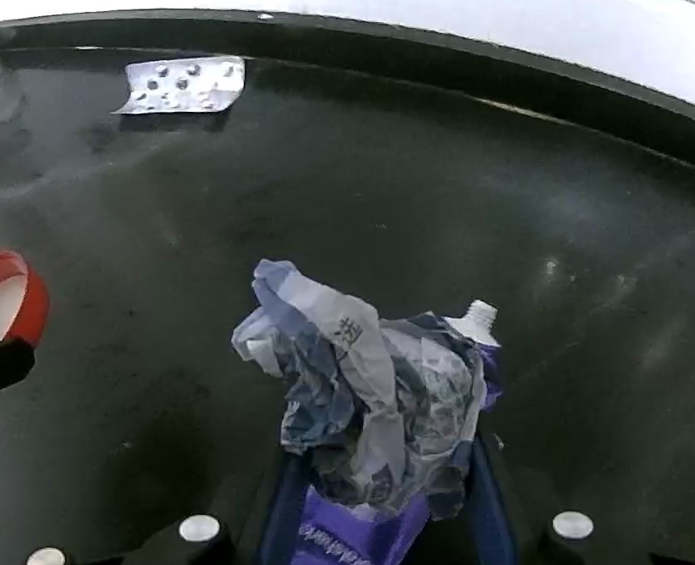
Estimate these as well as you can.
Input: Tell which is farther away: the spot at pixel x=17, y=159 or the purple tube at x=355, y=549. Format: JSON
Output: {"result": "spot at pixel x=17, y=159"}
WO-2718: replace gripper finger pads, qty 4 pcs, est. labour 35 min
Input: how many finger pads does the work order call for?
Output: 4 pcs
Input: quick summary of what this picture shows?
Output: A gripper's blue fingers are at a wad of crumpled printed paper on a dark surface, with purple packaging beneath and behind it, a silvery blister pack near the far rim and a red ring-shaped object at the left.
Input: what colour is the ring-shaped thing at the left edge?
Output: Red
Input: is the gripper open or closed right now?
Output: Partly open, around crumpled paper
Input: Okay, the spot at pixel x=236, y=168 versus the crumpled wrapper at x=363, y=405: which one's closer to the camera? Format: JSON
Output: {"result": "crumpled wrapper at x=363, y=405"}
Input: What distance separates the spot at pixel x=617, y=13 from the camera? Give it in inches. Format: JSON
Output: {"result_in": 10.4}
